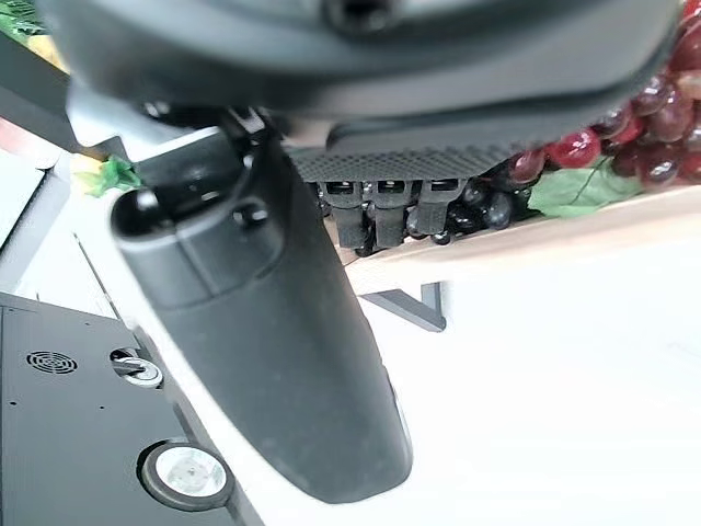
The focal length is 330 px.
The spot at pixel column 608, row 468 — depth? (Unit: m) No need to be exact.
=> 0.39
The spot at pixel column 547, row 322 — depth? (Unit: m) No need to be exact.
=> 0.48
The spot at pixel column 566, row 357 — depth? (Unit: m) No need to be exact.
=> 0.45
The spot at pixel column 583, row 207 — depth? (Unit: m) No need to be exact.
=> 0.16
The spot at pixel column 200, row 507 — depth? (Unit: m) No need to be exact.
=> 0.63
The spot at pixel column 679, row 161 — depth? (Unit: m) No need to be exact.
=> 0.16
